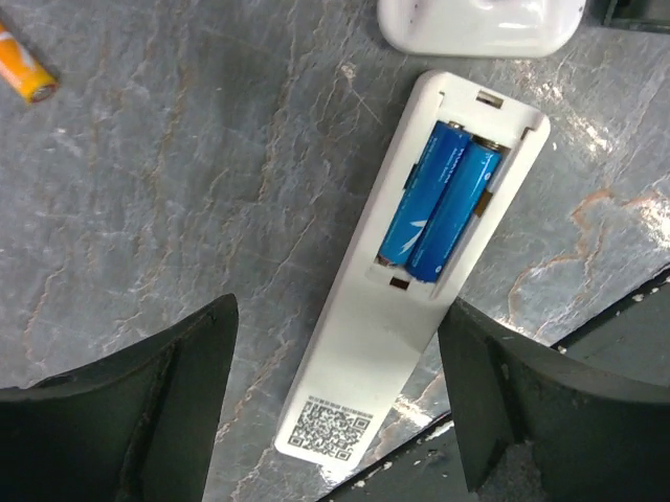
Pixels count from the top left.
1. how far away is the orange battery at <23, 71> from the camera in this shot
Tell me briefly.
Along the camera's viewing axis, the orange battery at <23, 71> is 11.6 centimetres out.
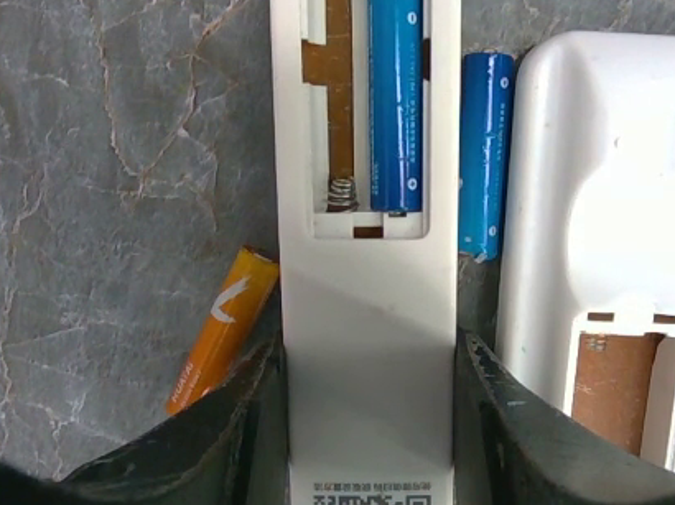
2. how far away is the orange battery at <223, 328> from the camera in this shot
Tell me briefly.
Along the camera's viewing axis, the orange battery at <223, 328> is 14.3 centimetres out.
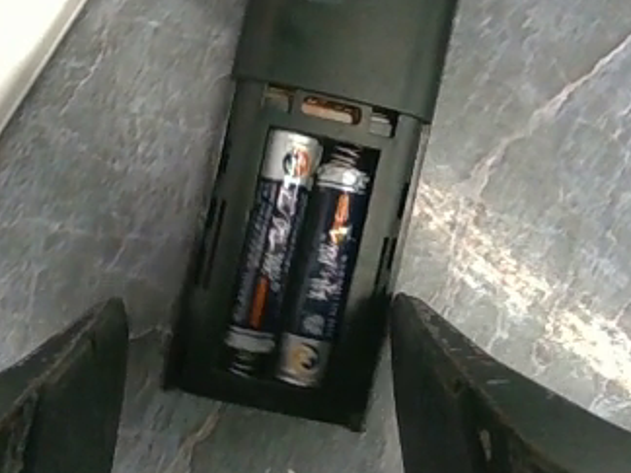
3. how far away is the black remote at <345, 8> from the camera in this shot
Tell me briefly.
Along the camera's viewing axis, the black remote at <345, 8> is 14.1 centimetres out.
